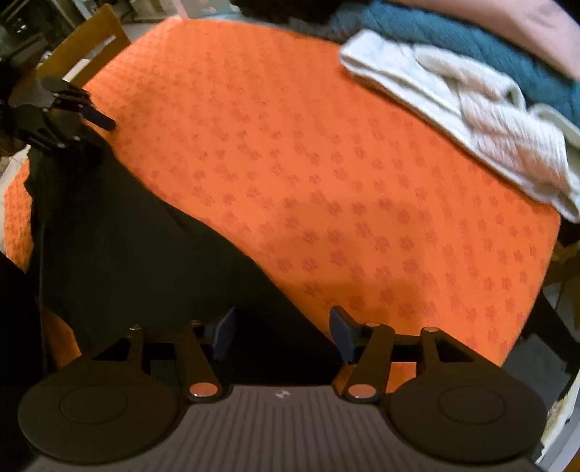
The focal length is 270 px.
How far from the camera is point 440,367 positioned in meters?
0.060

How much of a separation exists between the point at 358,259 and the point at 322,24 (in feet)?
0.965

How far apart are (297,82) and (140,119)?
7.98 inches

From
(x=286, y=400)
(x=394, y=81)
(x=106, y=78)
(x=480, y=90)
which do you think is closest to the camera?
(x=286, y=400)

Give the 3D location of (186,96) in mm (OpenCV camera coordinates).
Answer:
(-116, -184, 281)

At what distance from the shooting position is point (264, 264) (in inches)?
7.83

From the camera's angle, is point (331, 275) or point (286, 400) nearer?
point (286, 400)

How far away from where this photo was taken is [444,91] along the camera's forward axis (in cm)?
18.4

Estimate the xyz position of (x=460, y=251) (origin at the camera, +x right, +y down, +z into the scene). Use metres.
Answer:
(0.138, 0.003, 0.174)

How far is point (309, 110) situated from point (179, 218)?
0.159m

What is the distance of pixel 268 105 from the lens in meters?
0.249

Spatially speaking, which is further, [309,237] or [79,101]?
[79,101]

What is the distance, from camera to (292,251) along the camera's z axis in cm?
19.8

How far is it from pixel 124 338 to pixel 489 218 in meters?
0.255

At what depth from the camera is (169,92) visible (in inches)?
11.50

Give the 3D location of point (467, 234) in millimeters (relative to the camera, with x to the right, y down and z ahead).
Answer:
(147, -10, 177)

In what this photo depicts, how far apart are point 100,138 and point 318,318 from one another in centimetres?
32.9

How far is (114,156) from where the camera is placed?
265 millimetres

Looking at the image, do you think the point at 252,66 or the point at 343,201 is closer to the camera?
the point at 343,201

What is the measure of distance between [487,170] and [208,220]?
258 mm

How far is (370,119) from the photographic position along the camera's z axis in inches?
8.82

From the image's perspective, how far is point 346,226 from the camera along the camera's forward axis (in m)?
0.197

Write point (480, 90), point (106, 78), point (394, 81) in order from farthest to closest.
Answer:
point (106, 78)
point (394, 81)
point (480, 90)
